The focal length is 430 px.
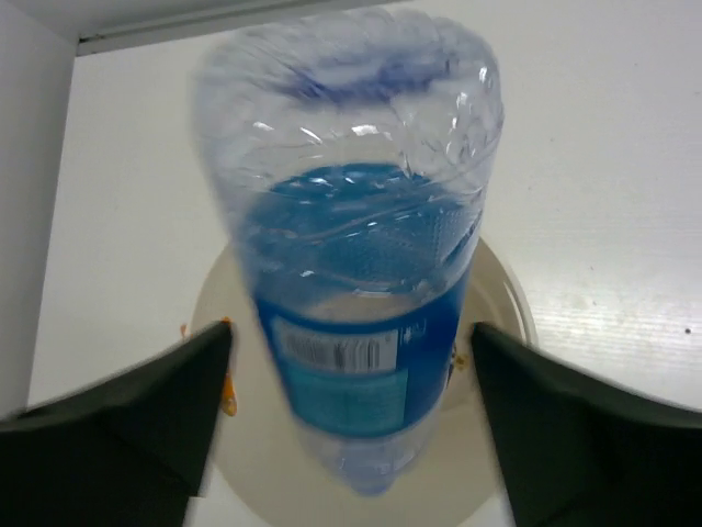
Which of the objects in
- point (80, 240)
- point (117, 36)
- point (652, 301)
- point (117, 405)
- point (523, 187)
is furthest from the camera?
point (117, 36)

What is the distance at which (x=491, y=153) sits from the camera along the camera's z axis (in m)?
0.444

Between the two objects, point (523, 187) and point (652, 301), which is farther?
point (523, 187)

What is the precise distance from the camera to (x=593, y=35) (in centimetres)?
42.9

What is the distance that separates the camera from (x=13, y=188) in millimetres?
698

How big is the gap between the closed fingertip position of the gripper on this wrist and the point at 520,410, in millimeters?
62

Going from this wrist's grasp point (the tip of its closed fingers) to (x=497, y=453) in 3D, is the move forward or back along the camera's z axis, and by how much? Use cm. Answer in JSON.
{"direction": "back", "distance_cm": 2.6}

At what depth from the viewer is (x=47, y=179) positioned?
0.745 metres

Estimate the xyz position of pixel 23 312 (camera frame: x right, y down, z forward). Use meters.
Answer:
(-0.565, 0.073, 0.719)

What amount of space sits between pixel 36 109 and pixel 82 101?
0.491ft

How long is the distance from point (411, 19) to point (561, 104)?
199mm

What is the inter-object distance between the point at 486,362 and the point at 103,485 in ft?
0.334

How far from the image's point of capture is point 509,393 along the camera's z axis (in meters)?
0.112

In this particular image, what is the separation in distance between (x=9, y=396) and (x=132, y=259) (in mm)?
371

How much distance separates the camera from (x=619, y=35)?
16.58 inches

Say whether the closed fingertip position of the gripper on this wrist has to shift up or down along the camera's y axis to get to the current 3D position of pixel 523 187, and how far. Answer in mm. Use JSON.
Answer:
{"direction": "up", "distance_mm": 104}

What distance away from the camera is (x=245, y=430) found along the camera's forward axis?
10.27 inches

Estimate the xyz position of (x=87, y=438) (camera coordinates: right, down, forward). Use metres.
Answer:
(-0.043, 0.027, 0.068)

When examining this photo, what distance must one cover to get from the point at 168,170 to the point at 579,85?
1.655 feet

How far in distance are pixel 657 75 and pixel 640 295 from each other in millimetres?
211

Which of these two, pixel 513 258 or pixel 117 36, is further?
pixel 117 36

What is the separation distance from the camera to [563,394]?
0.084 m

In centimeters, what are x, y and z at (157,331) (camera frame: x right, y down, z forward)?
(-26.0, 8.0, 55.4)

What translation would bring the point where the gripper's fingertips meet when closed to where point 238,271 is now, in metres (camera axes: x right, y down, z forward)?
(-0.070, -0.020, 0.110)

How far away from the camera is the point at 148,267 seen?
1.873ft

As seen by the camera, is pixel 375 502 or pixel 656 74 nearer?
pixel 375 502

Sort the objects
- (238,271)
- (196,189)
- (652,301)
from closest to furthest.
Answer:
(238,271)
(652,301)
(196,189)
